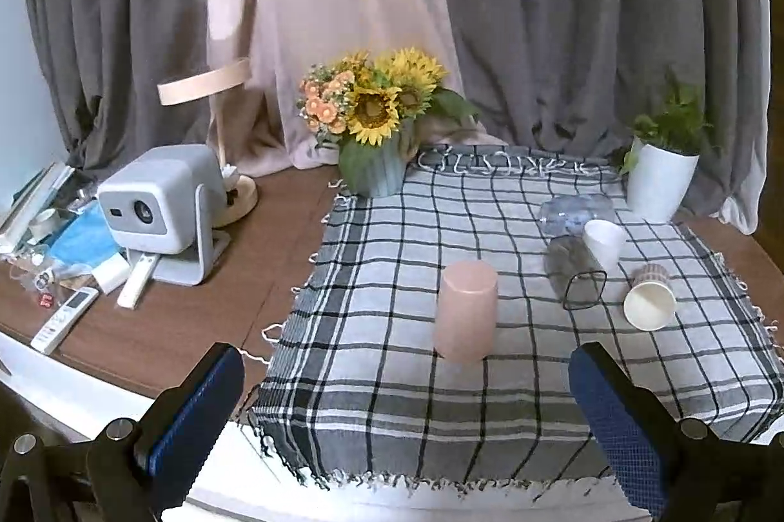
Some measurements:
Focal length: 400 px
Using pixel coordinates with the origin at the top-left corner, does the white potted plant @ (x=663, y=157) have a larger x value than the pink cup @ (x=466, y=306)? Yes
If the aim is to nudge the pink cup @ (x=466, y=306) so it ends up further from the white potted plant, should the gripper contact the pink cup @ (x=466, y=306) on its left or right side from the camera's perspective? Right
